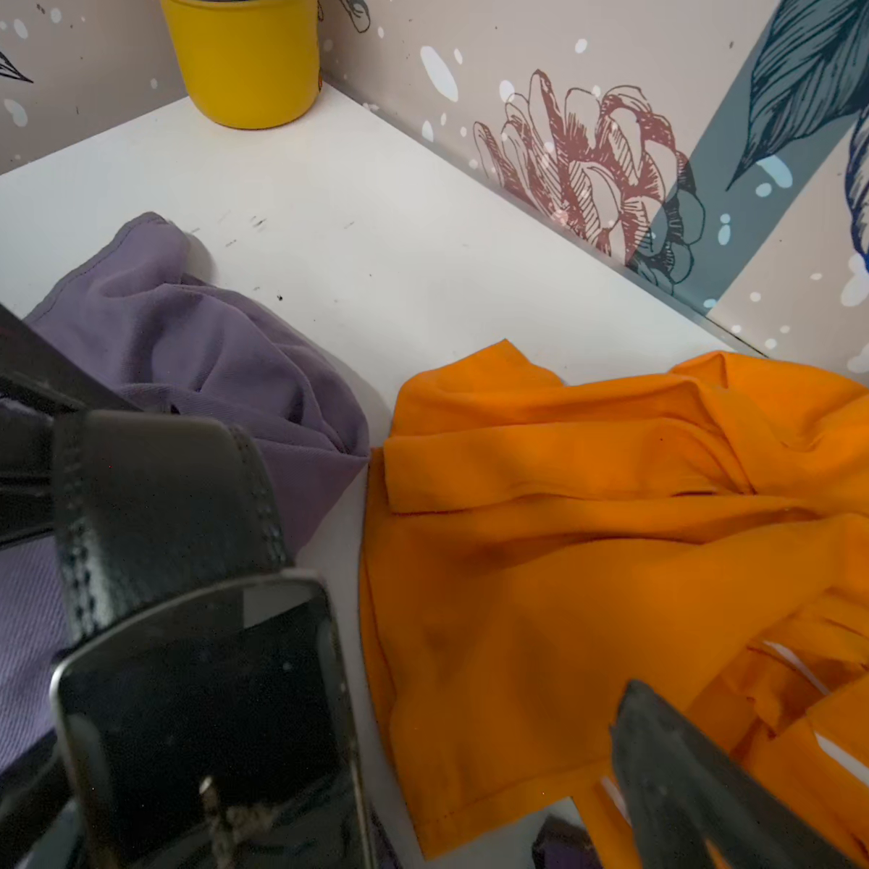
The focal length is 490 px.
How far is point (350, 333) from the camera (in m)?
0.420
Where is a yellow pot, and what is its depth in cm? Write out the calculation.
Pixel: (242, 43)
Edge pixels: (179, 64), (318, 64)
Size in the image = 318 − 179 = 139 px
Real size ≈ 14.8 cm
Depth = focal length × real size / size in the image = 490 × 14.8 / 139 = 52.2 cm
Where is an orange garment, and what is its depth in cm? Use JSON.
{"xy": [716, 523], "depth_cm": 28.1}
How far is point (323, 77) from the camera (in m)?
0.673
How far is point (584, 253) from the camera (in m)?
0.475
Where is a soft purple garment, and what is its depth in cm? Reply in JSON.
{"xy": [219, 363], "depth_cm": 32.3}
